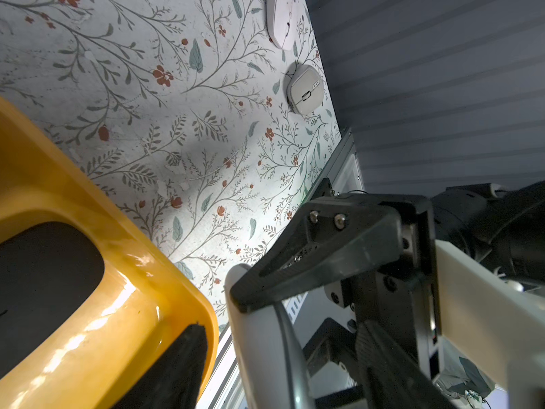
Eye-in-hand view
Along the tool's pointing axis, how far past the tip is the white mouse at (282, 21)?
~35.5 cm.
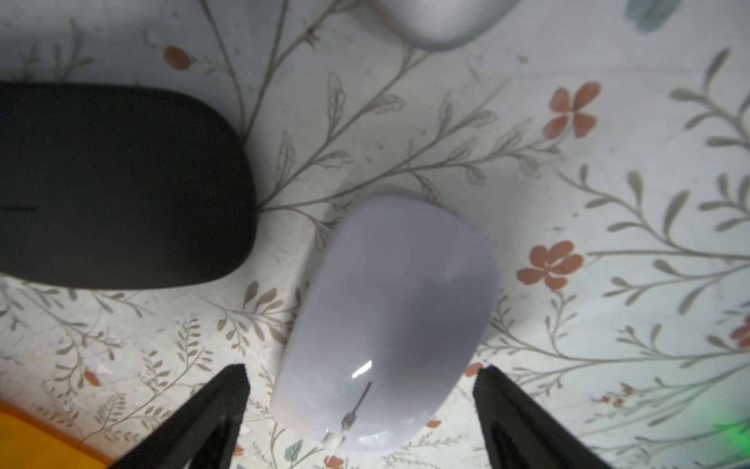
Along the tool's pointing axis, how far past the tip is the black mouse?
~1.0 cm.
